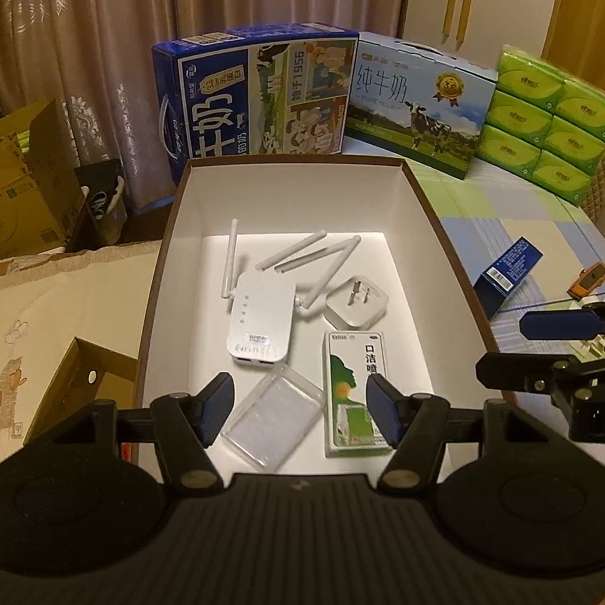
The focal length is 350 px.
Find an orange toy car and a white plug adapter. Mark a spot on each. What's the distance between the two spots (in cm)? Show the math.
Orange toy car: pixel (589, 278), depth ~ 41.1 cm
White plug adapter: pixel (356, 305), depth ~ 34.8 cm
Offset in the image plane ~ 40.4 cm
Depth offset = 41.1 - 34.8 = 6.3 cm
Distance = sqrt(offset in the image plane**2 + depth offset**2) = sqrt(40.4**2 + 6.3**2) = 40.9 cm
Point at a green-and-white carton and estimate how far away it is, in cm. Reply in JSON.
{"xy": [354, 391], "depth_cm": 28.7}
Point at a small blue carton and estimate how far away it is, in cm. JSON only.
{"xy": [509, 275], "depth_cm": 33.9}
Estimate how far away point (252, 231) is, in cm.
43.4
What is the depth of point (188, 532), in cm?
4.6
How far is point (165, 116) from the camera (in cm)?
38.3
